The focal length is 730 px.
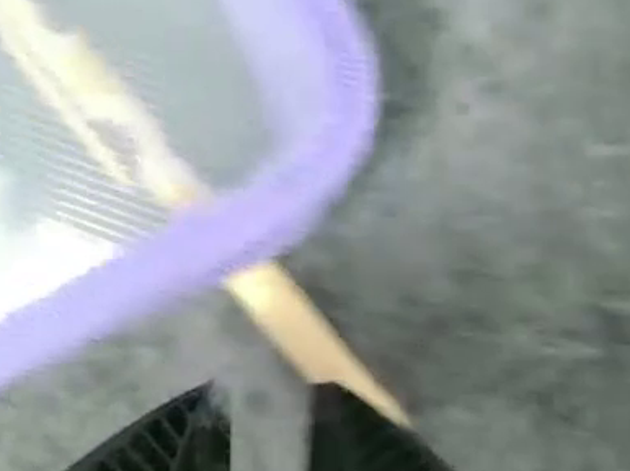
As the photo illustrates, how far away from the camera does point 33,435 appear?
0.525 ft

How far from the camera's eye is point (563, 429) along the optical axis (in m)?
0.17

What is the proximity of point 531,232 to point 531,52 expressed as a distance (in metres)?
0.04

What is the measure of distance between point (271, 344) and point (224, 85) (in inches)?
2.31

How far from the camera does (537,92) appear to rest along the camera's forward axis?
6.78 inches

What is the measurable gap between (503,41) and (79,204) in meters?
0.10

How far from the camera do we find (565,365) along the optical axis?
17.3 cm

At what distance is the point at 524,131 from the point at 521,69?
0.01 meters

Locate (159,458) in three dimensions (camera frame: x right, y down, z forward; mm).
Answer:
(-24, 34, 109)

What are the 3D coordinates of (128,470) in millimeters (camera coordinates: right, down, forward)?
(-28, 35, 106)

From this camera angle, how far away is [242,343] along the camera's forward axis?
0.540ft

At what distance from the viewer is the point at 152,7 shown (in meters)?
0.16

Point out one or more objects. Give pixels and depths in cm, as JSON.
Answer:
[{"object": "pencil", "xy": [302, 331], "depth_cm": 15.8}]

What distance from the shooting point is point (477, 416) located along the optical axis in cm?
17.1

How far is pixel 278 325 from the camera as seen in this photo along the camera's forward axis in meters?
0.16
